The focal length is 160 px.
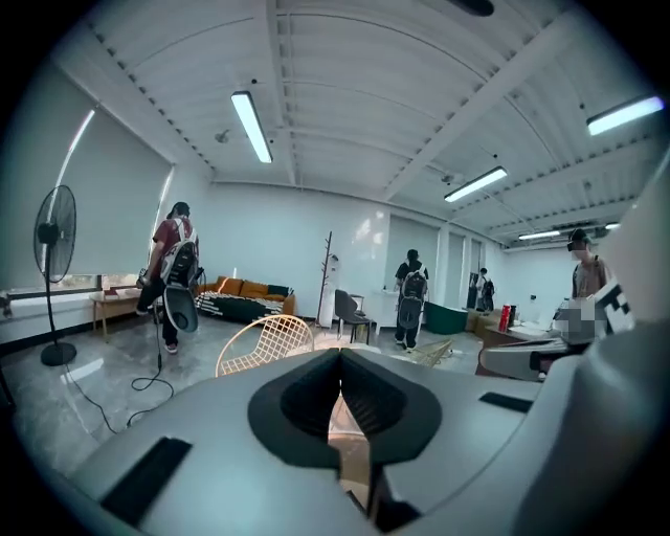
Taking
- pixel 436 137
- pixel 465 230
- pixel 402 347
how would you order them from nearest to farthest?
pixel 436 137 → pixel 402 347 → pixel 465 230

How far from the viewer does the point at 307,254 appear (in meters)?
3.434

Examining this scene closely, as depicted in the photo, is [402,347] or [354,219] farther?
[354,219]

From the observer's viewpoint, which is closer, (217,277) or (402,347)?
(402,347)

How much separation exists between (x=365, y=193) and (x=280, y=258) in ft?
8.119

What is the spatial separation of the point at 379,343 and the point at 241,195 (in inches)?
175.63

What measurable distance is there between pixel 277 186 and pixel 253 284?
2.345 meters

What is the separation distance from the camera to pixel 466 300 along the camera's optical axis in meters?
4.060

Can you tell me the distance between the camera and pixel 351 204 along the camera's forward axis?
3591 mm

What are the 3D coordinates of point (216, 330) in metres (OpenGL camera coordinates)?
(-2.044, -0.926, -2.063)

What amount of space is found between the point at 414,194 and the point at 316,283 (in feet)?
10.147

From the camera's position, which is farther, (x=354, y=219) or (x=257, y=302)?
(x=354, y=219)

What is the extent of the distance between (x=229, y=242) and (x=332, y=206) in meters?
2.536

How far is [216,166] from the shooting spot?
282.8 cm

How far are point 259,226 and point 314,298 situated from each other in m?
2.086

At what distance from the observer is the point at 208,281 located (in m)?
3.055

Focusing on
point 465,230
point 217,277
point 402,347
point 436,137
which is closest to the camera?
point 436,137

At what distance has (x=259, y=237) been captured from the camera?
329.5 centimetres

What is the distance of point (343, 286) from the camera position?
350.2 centimetres

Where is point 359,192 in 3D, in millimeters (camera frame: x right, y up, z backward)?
(370, 1884, -3458)

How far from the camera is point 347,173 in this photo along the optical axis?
3017mm

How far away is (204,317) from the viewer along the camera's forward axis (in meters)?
2.382

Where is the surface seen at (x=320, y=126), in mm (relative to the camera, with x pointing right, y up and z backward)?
(-335, 2149, -1824)
